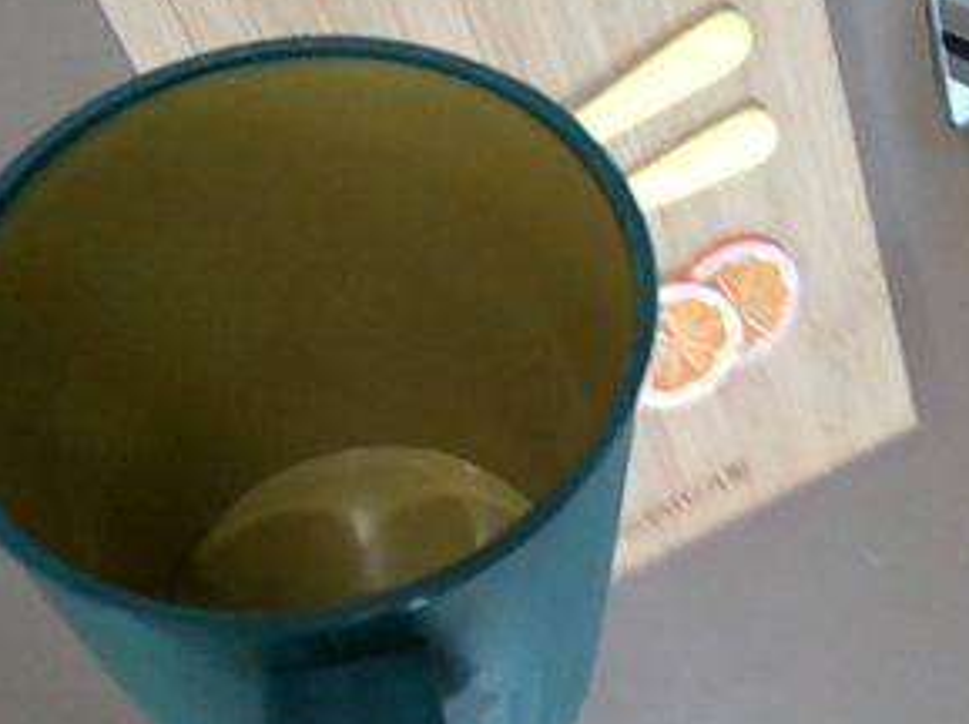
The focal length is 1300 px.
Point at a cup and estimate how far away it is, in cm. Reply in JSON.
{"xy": [293, 330], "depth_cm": 19.6}
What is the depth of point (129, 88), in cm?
15.6
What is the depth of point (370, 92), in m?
0.17
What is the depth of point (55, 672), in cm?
55.0
